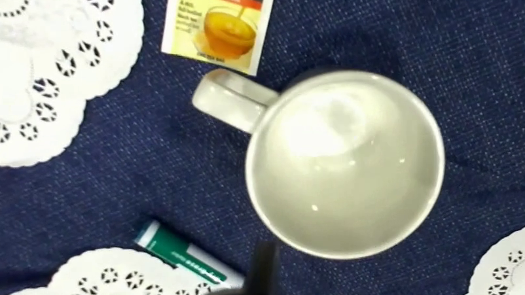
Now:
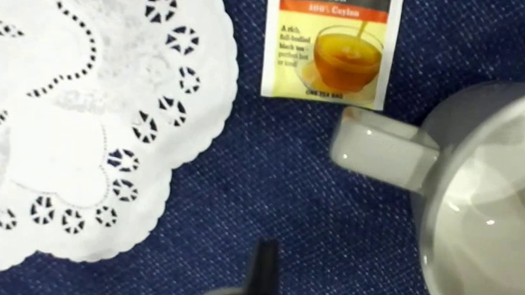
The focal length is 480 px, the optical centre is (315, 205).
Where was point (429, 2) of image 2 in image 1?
[293, 0]
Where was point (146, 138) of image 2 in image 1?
[66, 73]
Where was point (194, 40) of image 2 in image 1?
[110, 1]
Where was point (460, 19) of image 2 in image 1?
[315, 16]
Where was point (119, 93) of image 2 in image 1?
[46, 34]
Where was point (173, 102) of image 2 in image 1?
[90, 47]
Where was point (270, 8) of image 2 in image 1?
out of view
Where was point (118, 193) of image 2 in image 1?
[40, 114]
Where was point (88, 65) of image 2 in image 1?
[22, 7]
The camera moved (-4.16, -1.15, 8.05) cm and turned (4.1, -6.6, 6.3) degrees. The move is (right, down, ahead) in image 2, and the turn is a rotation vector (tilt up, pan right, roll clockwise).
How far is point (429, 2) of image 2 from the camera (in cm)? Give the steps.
In image 1: (293, 0)
Lens distortion: small
Without the rotation = (293, 0) rotated by (-4.1, 6.6, -6.3) degrees = (328, 40)
Shift in x = 328 − 429 = -101 px
Pixels from centre = 328 − 315 = 13 px
Depth = (focal length × move right − pixels from centre × move ahead) / shift = (480 × (-4.16) − 13 × 8.05) / (-101) = (-1996.8 − 104.65) / (-101) = -2101.45 / (-101) = 20.8 cm
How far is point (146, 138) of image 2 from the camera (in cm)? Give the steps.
In image 1: (66, 73)
Lens distortion: small
Without the rotation = (66, 73) rotated by (-4.1, 6.6, -6.3) degrees = (125, 138)
Shift in x = 125 − 146 = -21 px
Pixels from centre = 125 − 315 = -190 px
Depth = (focal length × move right − pixels from centre × move ahead) / shift = (480 × (-4.16) − (-190) × 8.05) / (-21) = (-1996.8 − (-1529.5)) / (-21) = -467.3 / (-21) = 22.3 cm
